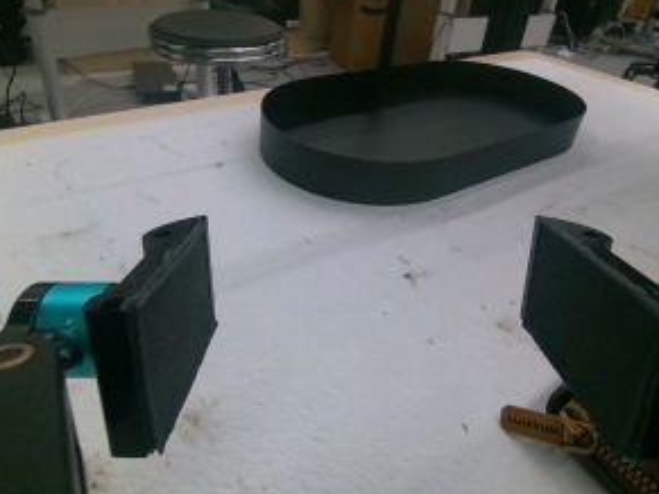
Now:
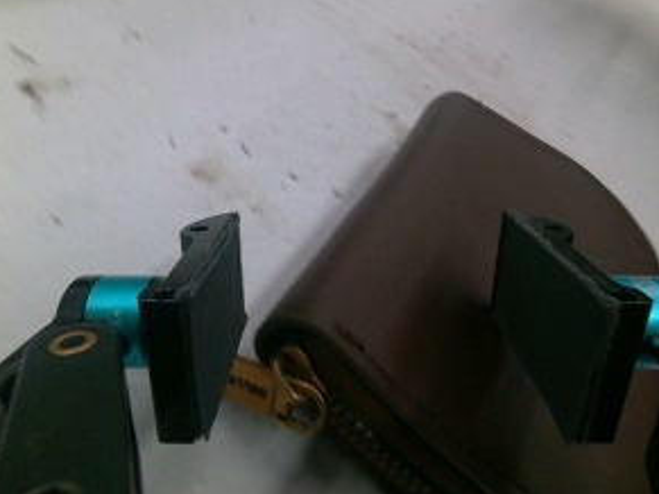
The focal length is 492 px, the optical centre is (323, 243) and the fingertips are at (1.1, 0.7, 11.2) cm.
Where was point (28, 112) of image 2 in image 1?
[409, 288]
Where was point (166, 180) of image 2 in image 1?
[482, 327]
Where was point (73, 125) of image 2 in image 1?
[431, 296]
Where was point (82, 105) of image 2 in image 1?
[435, 285]
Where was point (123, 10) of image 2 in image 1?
[447, 235]
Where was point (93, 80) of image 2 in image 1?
[438, 273]
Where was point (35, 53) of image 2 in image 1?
[409, 259]
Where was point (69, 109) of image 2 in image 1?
[428, 288]
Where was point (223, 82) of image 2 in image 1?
[509, 275]
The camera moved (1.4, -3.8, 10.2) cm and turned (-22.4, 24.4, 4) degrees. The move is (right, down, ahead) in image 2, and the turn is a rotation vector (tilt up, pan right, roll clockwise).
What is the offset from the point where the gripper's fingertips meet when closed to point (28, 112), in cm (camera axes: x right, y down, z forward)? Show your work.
Match in image 1: (409, 288)
Lens distortion: small
Without the rotation = (409, 288) rotated by (22.4, -24.4, -4) degrees = (188, 88)
Parallax in x = 188 − 28 = 160 px
Pixels from centre = 188 − 323 = -135 px
Depth = (focal length × move right − pixels from centre × move ahead) / parallax = (492 × 1.4 − (-135) × 10.2) / 160 = (688.8 − (-1377)) / 160 = 2065.8 / 160 = 12.9 cm
Right of the camera = (x − centre x) × depth / focal length = (28 − 323) × 12.9 / 492 = -7.7 cm
Down from the camera = (y − centre y) × depth / focal length = (112 − 243) × 12.9 / 492 = -3.4 cm
Offset = (right, down, depth) − fingertips = (-7.7, -3.4, 12.9) − (1.1, 0.7, 11.2) = (-8.8, -4.1, 1.7) cm
Between the fingers? no
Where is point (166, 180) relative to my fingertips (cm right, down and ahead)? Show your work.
Match in image 1: (482, 327)
Lens distortion: small
Without the rotation = (482, 327) rotated by (22.4, -24.4, -4) degrees = (264, 126)
Parallax in x = 264 − 166 = 98 px
Pixels from centre = 264 − 323 = -59 px
Depth = (focal length × move right − pixels from centre × move ahead) / parallax = (492 × 1.4 − (-59) × 10.2) / 98 = (688.8 − (-601.8)) / 98 = 1290.6 / 98 = 13.2 cm
Right of the camera = (x − centre x) × depth / focal length = (166 − 323) × 13.2 / 492 = -4.2 cm
Down from the camera = (y − centre y) × depth / focal length = (180 − 243) × 13.2 / 492 = -1.7 cm
Offset = (right, down, depth) − fingertips = (-4.2, -1.7, 13.2) − (1.1, 0.7, 11.2) = (-5.3, -2.4, 2.0) cm
Between the fingers? no
